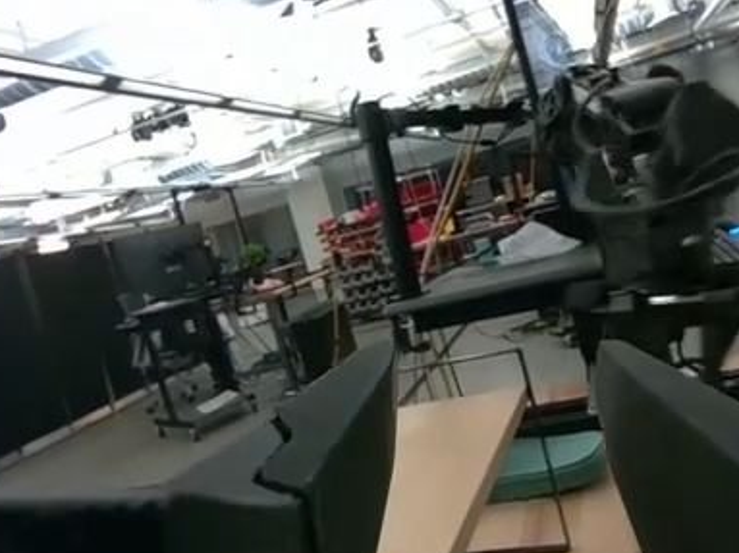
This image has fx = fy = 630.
Please report the distance between the lens and point <674, 409>. In m, please. about 0.075m
depth check: point <203, 476> beyond point <593, 413>? no
How far from the camera would you say point <498, 436> is? In m, please. about 0.495m
Work out how far point <469, 509> is from the camera's viewpoint. In m, please. about 0.392m
how far point <548, 234> from point <203, 476>
In m, please. about 1.623m
Depth of point <647, 20> from the viewer? In m, please. about 4.342m
